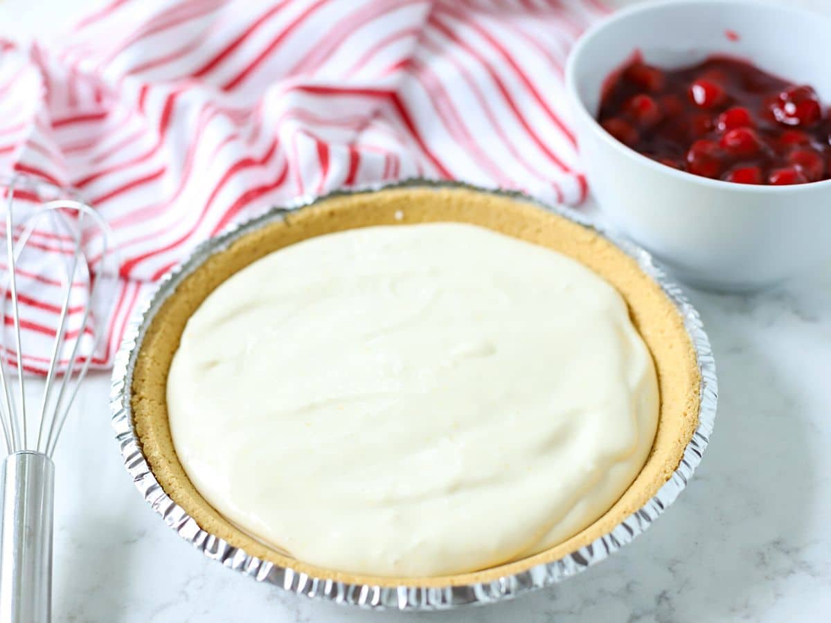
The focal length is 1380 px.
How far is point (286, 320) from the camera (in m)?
0.57
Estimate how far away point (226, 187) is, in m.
0.65
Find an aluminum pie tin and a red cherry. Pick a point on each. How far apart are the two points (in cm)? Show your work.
Aluminum pie tin: at (401, 594), depth ≈ 46.5 cm
Red cherry: at (797, 106), depth ≈ 60.9 cm
Offset in the image plane ≈ 25.4 cm
Depth offset = 60.9 - 46.5 = 14.4 cm
Distance = √(offset in the image plane² + depth offset²) = √(25.4² + 14.4²) = 29.2 cm
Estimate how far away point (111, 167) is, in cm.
68.0
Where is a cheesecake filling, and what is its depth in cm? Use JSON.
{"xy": [413, 399], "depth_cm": 52.5}
